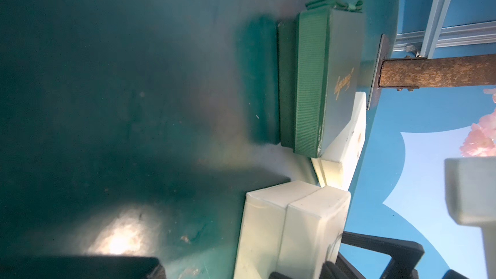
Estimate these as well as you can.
The lateral offset of the small white box at pixel (335,166) from the gripper fingertips is 9.3 cm to the right.
To land the fingertips on the plain white box at pixel (268,201), translate the gripper 1.6 cm to the right, 0.5 cm up and 3.6 cm forward.
Projected onto the approach axis, the distance from the fingertips to the small white box at pixel (335,166) comes to 10.6 cm.
